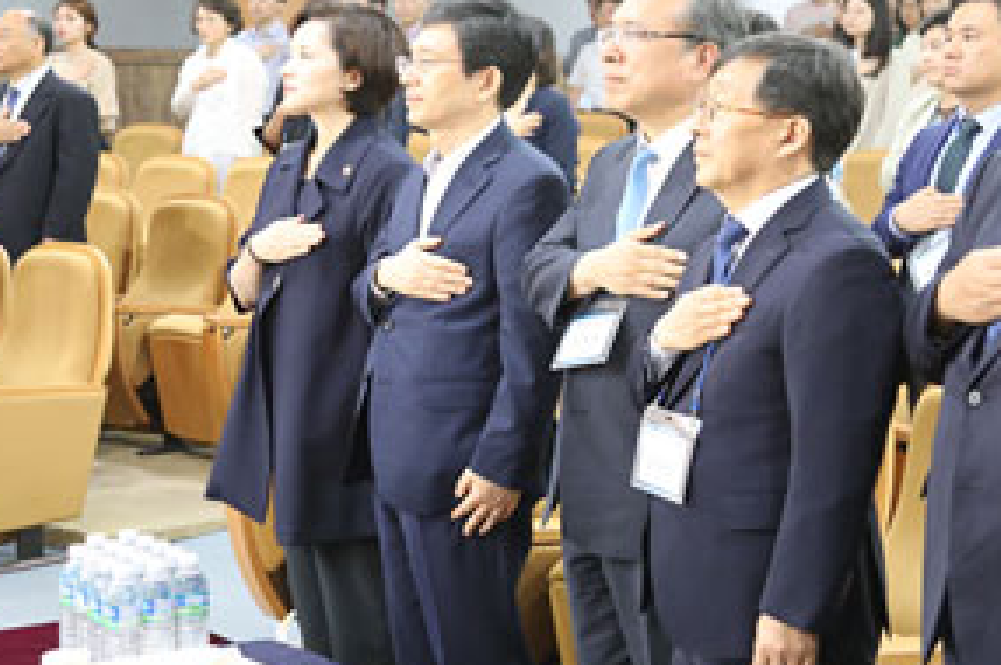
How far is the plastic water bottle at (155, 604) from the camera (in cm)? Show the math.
Edges: (156, 555), (158, 652)
True size ≈ 13.7 cm
Apparent size = √((158 - 156)² + (652 - 555)²) = 97 px
Focal length ≈ 1970 px
Distance from the camera = focal length × true size / apparent size = 1970 × 13.7 / 97 = 278.2 cm
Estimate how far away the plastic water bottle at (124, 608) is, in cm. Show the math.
Edges: (123, 558), (117, 658)
True size ≈ 14.0 cm
Apparent size = √((123 - 117)² + (658 - 558)²) = 100 px
Distance from the camera = focal length × true size / apparent size = 1970 × 14.0 / 100 = 275.8 cm
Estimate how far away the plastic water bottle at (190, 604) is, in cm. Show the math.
Edges: (191, 551), (194, 647)
True size ≈ 13.8 cm
Apparent size = √((194 - 191)² + (647 - 551)²) = 96 px
Distance from the camera = focal length × true size / apparent size = 1970 × 13.8 / 96 = 283.2 cm
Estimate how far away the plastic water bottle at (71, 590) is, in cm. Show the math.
Edges: (73, 544), (68, 647)
True size ≈ 15.0 cm
Apparent size = √((73 - 68)² + (647 - 544)²) = 103 px
Distance from the camera = focal length × true size / apparent size = 1970 × 15.0 / 103 = 286.9 cm
